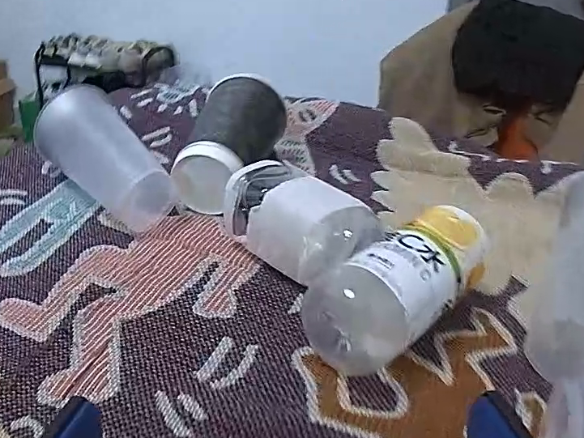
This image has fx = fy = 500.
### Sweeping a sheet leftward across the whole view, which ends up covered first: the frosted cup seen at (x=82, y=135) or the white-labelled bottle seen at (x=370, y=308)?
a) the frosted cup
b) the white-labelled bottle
b)

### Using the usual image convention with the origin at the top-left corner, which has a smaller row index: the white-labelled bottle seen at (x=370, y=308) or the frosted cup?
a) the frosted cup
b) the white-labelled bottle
a)

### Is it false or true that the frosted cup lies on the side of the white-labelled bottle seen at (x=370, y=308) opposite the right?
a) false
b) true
b)

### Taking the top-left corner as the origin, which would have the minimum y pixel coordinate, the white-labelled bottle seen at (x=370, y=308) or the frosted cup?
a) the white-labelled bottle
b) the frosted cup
b)

